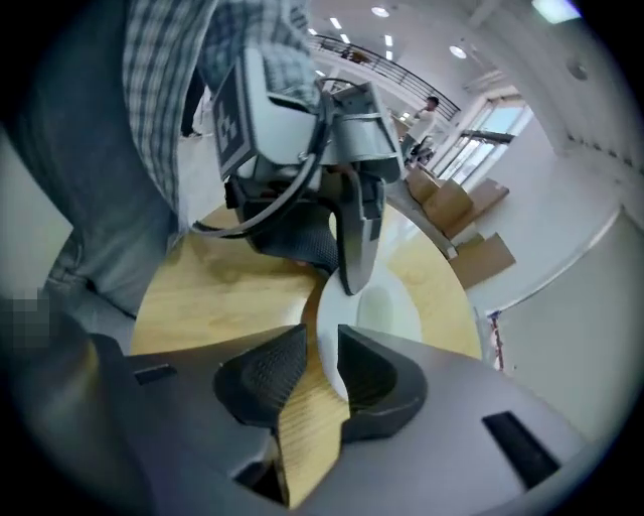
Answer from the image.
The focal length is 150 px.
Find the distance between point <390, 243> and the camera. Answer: ~25.5 centimetres.
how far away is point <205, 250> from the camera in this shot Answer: ~11.9 centimetres.
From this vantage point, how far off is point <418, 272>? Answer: ~24.7 centimetres.
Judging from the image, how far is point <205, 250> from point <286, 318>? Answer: ~9.5 centimetres.
